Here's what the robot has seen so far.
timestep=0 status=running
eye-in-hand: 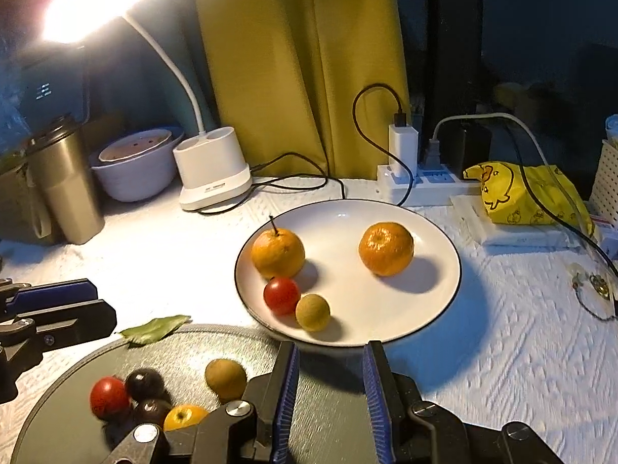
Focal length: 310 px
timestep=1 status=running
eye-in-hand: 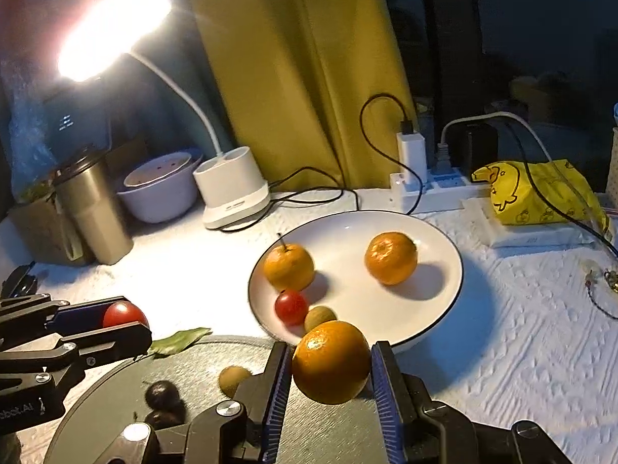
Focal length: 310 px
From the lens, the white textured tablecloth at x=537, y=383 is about 167 mm away.
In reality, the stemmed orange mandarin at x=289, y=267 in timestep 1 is 42 mm wide.
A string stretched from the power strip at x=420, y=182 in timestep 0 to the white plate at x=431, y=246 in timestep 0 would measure 116 mm.
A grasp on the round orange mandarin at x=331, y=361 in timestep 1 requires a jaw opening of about 35 mm.
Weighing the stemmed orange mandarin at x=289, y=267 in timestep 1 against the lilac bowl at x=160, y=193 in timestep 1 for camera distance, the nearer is the stemmed orange mandarin.
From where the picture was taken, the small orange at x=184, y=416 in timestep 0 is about 136 mm away.
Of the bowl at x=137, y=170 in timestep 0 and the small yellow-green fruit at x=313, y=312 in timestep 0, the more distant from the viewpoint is the bowl.
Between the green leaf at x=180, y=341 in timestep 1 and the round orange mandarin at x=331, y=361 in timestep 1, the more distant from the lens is the green leaf.
